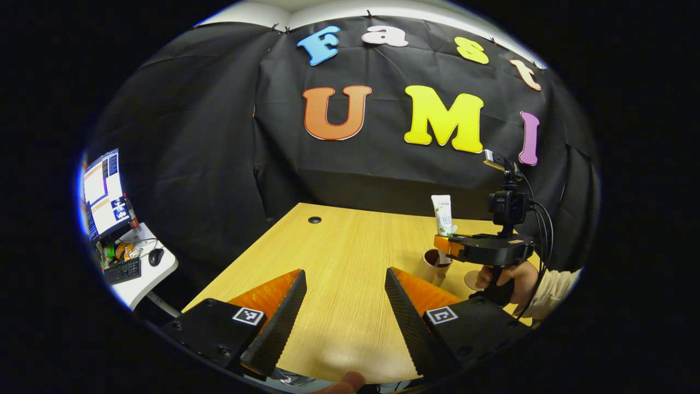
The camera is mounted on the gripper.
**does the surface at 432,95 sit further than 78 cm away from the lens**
no

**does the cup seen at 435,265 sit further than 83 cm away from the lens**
no

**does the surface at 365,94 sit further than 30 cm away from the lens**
yes

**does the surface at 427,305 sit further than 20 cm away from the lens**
no

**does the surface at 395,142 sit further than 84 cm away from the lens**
no

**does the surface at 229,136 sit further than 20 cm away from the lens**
yes

